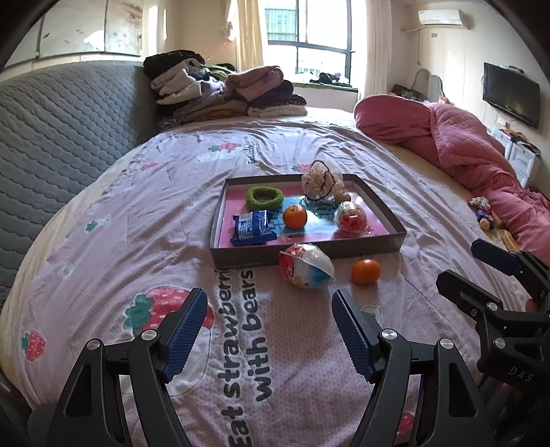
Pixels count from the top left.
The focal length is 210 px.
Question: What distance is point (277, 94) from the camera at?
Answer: Roughly 1105 mm

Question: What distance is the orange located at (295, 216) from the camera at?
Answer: Roughly 331 mm

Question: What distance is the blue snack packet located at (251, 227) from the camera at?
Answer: Roughly 313 mm

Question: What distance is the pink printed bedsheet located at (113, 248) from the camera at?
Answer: Roughly 304 mm

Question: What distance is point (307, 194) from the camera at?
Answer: Roughly 415 mm

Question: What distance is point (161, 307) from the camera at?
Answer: Roughly 228 mm

